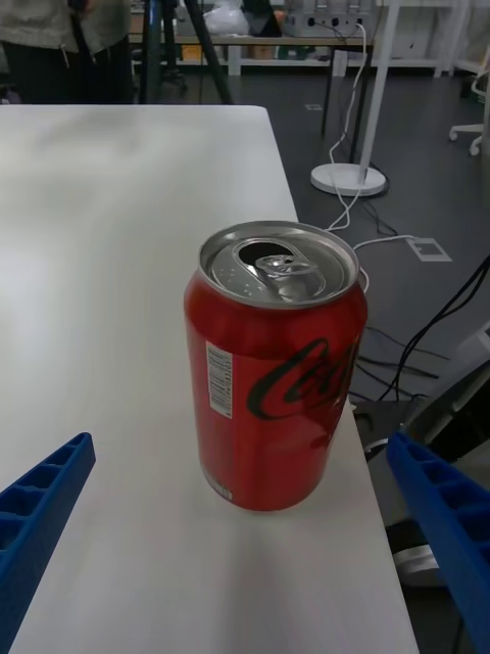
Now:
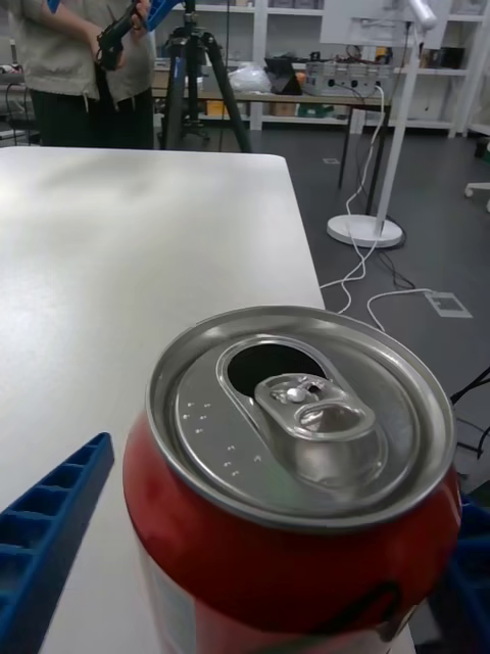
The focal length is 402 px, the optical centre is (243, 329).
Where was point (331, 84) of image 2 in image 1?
[311, 23]
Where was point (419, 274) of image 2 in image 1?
[401, 221]
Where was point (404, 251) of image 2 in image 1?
[388, 199]
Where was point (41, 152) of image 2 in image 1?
[24, 111]
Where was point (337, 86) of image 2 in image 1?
[317, 25]
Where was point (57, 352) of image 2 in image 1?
[82, 290]
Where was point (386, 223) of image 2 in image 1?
[369, 170]
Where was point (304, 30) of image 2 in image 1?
out of view
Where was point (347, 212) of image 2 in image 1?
[331, 160]
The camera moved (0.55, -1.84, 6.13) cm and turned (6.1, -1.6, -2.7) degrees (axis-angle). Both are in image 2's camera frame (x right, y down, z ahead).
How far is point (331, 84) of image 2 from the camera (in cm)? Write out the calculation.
Match in image 1: (311, 23)
Lens distortion: small
Corrected for the turn = (311, 23) rotated by (-6.1, 1.6, 2.7) degrees = (330, 88)
Shift in y = 88 - 84 = 4 px, too small to triangulate
Estimated depth ≈ 233.2 cm
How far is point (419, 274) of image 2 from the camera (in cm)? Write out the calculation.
Match in image 1: (401, 221)
Lens distortion: small
Corrected for the turn = (401, 221) rotated by (-6.1, 1.6, 2.7) degrees = (414, 272)
Shift in x = 414 - 419 = -5 px, too small to triangulate
Estimated depth ≈ 204.0 cm
